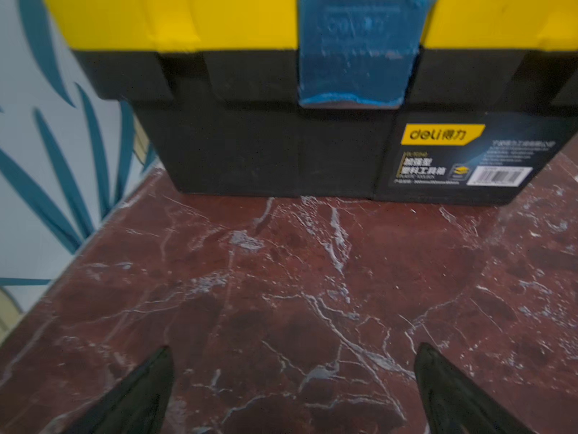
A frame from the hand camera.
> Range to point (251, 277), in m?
0.198 m
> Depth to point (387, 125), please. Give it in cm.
17.3 cm
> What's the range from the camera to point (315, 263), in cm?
20.3 cm
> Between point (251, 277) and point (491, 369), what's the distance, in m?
0.170 m
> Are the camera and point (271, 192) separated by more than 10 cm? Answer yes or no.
yes
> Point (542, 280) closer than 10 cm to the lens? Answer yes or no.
no
